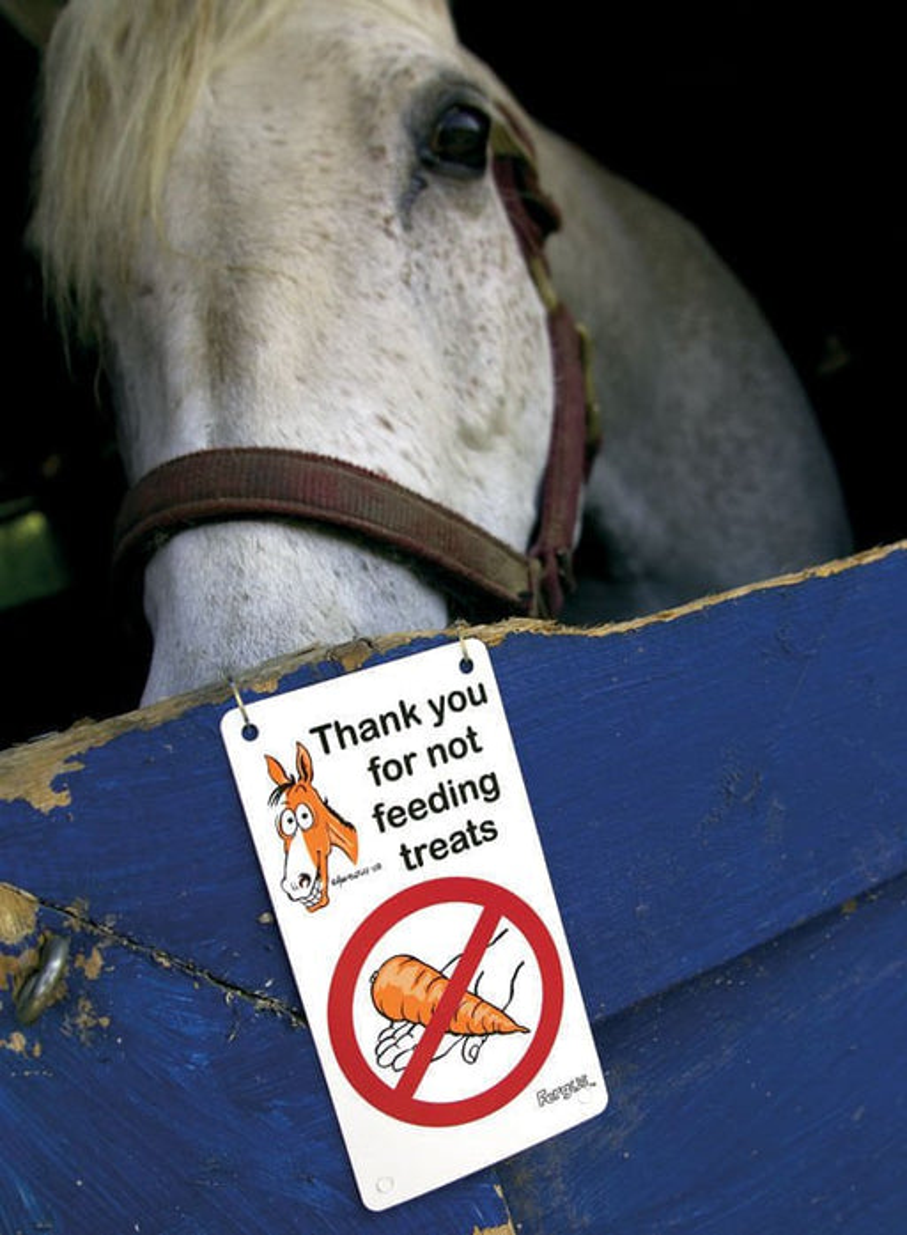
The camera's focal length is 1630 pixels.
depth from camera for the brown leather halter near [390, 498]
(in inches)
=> 27.2 in
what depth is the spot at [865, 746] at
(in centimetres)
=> 64.1 cm
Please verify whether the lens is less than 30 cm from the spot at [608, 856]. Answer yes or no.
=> no
